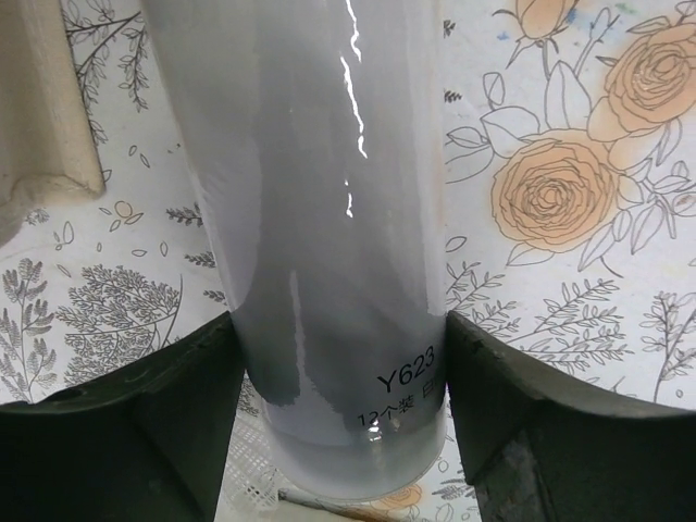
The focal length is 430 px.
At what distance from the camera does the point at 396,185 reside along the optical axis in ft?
0.30

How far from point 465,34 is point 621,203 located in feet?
0.24

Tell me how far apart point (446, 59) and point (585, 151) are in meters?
0.05

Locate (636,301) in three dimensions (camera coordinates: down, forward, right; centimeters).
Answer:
(1.3, 15.2, 10.4)

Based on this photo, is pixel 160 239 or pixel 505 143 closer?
pixel 505 143

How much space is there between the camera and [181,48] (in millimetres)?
80

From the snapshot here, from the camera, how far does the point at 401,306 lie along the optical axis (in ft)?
0.35

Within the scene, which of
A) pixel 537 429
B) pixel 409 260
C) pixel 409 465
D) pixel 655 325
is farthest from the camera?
pixel 655 325

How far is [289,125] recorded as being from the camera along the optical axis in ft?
0.27

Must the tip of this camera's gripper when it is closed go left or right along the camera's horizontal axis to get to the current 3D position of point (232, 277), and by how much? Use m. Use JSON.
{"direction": "left", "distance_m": 0.028}

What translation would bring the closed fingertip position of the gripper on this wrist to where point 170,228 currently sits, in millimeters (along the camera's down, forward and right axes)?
(-34, 19, -70)

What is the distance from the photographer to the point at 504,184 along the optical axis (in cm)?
14.0

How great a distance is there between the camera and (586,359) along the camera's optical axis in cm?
16.7

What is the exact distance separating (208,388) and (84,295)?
12.3 centimetres

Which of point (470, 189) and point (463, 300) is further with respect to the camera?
point (463, 300)

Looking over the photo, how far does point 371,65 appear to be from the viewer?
8.1cm

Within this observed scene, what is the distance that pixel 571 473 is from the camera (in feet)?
0.20

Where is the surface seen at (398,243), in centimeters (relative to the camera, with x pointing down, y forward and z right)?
(-0.5, 9.8, 1.1)

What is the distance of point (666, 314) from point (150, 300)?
0.21 m

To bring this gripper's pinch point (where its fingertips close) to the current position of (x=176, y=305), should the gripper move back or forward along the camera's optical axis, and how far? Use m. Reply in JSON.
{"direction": "forward", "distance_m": 0.038}

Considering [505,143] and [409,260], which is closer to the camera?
[409,260]

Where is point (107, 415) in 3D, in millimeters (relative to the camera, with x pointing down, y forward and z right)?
(23, 63, -37)

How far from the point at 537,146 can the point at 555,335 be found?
7.5 centimetres

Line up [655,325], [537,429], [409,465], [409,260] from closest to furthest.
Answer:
1. [537,429]
2. [409,260]
3. [409,465]
4. [655,325]

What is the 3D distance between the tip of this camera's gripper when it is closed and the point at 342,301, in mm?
50

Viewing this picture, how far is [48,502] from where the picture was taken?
0.06 metres

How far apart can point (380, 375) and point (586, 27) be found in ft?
0.36
